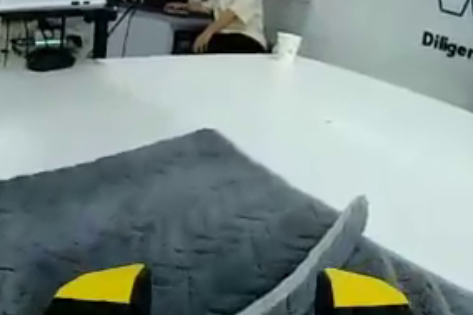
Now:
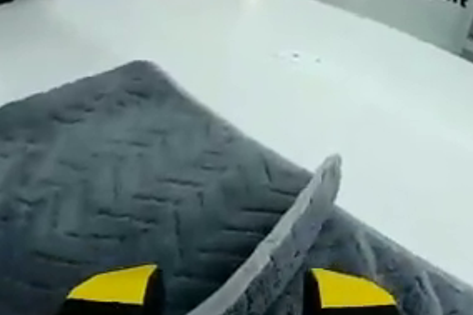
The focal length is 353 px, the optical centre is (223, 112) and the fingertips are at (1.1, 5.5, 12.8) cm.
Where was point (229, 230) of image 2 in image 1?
[290, 250]
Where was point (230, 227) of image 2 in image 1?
[291, 248]
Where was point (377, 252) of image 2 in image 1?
[396, 267]
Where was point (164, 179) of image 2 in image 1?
[239, 216]
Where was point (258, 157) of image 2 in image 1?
[307, 201]
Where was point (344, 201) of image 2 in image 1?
[372, 235]
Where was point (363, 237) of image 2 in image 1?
[387, 258]
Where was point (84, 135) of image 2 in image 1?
[173, 183]
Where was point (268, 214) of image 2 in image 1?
[313, 240]
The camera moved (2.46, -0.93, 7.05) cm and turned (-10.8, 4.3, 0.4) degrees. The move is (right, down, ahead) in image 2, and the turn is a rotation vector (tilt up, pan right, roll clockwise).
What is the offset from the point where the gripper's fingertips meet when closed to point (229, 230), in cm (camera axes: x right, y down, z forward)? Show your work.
Same point in image 1: (290, 250)
Lens distortion: too large to triangulate
Estimated depth: about 16.2 cm
Right of the camera: about 0.3 cm
Down from the camera: about 5.7 cm
Offset = (right, down, depth) - fingertips = (0.3, 5.7, 16.2) - (1.1, 5.5, 12.8) = (-0.8, 0.2, 3.4) cm
Is that point where the fingertips would close? no
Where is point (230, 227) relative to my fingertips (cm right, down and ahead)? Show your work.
Same point in image 1: (291, 248)
Lens distortion: too large to triangulate
Estimated depth: about 16.4 cm
Right of the camera: about 0.4 cm
Down from the camera: about 5.6 cm
Offset = (right, down, depth) - fingertips = (0.4, 5.6, 16.4) - (1.1, 5.5, 12.8) = (-0.7, 0.1, 3.6) cm
Is that point where the fingertips would close? no
